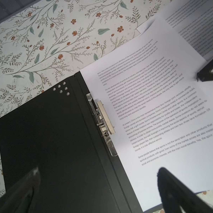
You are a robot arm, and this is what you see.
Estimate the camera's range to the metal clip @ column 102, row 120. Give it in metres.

0.249 m

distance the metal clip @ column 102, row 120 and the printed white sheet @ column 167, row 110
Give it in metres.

0.129 m

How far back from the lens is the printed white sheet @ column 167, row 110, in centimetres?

24.6 cm

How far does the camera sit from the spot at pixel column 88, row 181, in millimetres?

238 mm

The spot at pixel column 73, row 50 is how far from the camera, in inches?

12.6 in

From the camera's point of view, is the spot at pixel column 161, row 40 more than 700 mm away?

No

